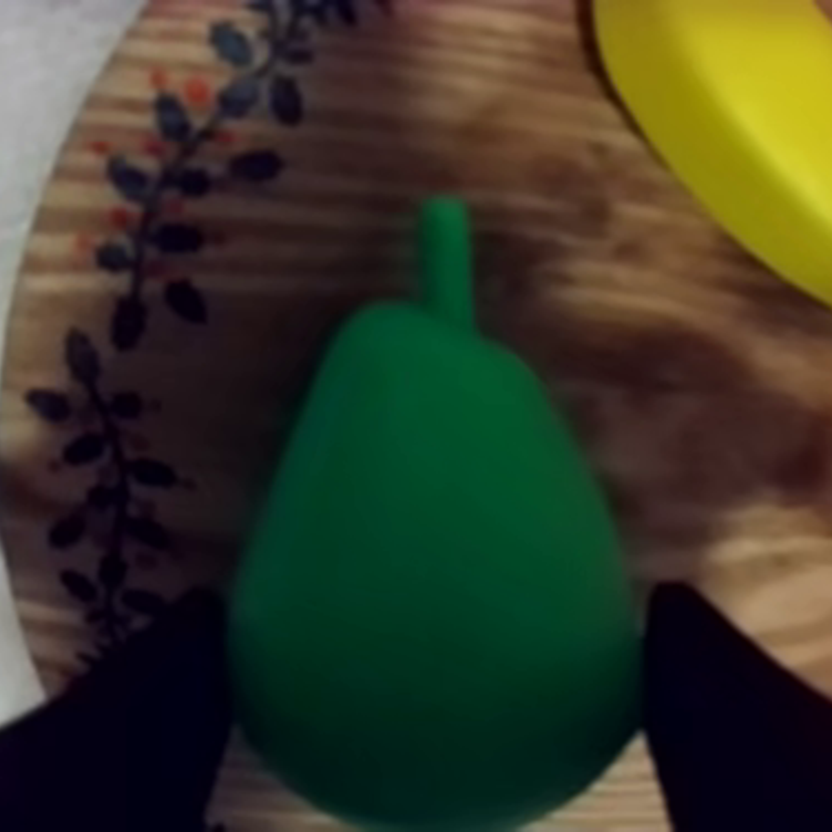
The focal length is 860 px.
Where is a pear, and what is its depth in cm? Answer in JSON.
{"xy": [437, 640], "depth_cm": 10.1}
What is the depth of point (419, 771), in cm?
10.3
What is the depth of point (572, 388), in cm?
14.3
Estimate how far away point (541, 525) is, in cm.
10.5
